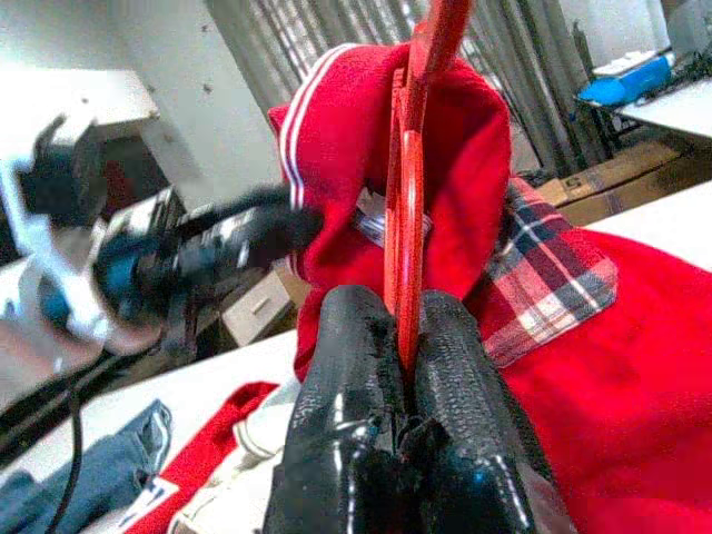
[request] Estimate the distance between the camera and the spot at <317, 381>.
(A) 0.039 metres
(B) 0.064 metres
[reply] B
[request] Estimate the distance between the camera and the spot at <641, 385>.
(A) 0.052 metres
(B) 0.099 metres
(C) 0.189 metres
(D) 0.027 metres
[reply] C
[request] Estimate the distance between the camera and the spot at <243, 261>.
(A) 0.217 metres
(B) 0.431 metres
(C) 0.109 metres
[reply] A
